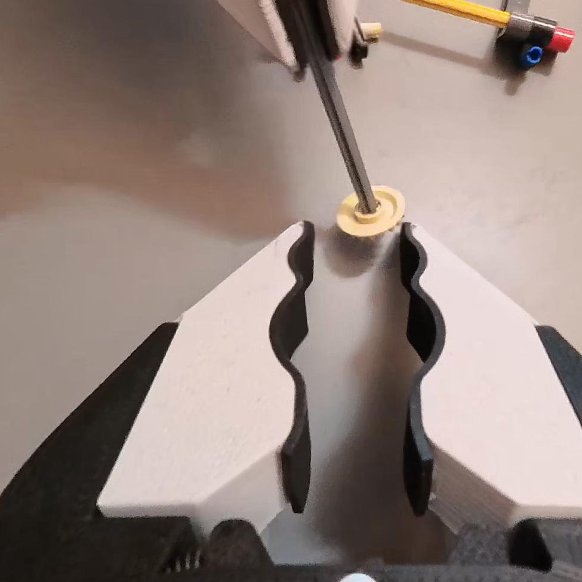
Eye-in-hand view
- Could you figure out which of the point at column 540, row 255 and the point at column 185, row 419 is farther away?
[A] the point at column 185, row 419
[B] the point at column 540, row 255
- [B]
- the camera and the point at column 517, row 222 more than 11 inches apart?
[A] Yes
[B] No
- [B]
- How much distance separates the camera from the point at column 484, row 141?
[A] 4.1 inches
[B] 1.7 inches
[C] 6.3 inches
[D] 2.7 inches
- [C]
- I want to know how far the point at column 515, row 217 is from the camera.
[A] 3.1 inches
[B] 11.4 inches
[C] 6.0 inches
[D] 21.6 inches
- [C]
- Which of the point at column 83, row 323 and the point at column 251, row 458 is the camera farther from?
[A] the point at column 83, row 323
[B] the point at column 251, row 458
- [A]
